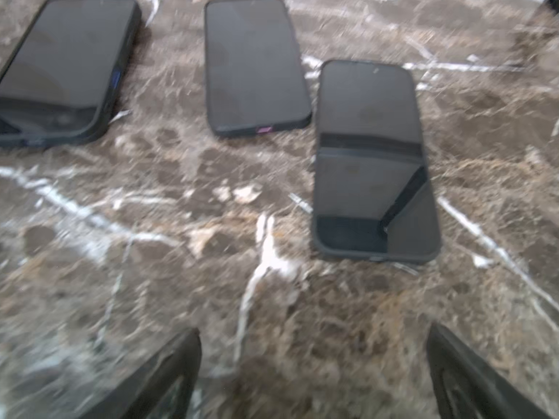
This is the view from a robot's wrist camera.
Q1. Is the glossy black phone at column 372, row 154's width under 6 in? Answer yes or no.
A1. Yes.

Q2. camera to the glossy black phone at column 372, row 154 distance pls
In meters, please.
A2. 0.157 m.

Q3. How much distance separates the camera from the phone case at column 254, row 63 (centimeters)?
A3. 19.0 cm.

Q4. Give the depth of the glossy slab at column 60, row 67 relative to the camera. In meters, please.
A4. 0.181 m.

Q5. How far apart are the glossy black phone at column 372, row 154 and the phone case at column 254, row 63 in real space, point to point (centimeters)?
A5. 11.6 cm.

